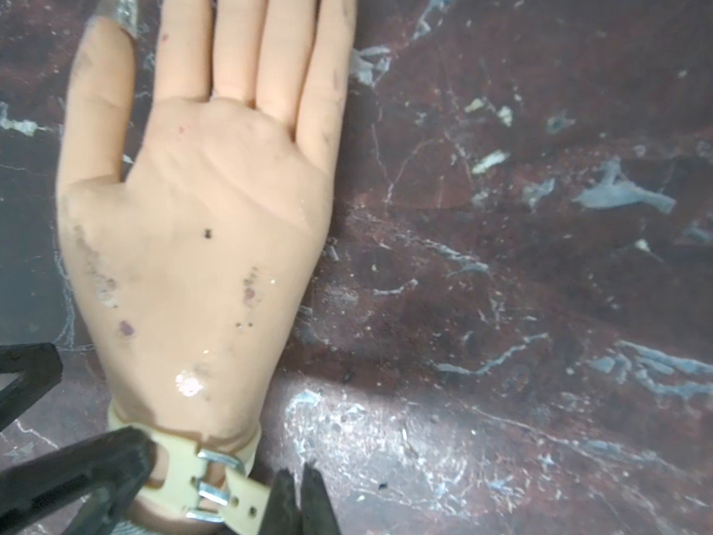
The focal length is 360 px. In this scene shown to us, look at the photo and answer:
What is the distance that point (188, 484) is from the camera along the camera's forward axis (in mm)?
98

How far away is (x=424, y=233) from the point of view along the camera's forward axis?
0.440 ft

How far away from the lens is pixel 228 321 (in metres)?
0.103

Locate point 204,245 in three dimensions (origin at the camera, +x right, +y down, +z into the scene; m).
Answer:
(-0.046, -0.006, 0.103)

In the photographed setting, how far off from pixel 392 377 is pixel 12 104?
0.199 meters

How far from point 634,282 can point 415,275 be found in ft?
0.216

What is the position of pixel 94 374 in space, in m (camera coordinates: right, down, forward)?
(-0.122, 0.046, 0.149)

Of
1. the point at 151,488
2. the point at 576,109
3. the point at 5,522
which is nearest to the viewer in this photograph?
the point at 5,522

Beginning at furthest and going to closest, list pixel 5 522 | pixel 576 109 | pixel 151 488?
pixel 576 109 → pixel 151 488 → pixel 5 522

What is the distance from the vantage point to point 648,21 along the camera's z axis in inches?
4.93

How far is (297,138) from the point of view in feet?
0.375

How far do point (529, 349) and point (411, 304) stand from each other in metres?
0.041

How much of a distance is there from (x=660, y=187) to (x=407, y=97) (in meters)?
0.081

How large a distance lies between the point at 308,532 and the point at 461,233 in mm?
98

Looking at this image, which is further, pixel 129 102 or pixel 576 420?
pixel 576 420

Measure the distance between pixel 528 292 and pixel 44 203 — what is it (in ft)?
0.662

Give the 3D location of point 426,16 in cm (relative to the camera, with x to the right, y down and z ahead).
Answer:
(2.2, -7.7, 12.9)

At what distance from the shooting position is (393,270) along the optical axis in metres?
0.136

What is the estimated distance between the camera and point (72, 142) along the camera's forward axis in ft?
0.323

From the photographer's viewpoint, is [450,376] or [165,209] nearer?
[165,209]

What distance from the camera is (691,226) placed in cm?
12.9

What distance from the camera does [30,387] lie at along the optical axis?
0.130 metres

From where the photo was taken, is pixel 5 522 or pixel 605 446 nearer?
pixel 5 522
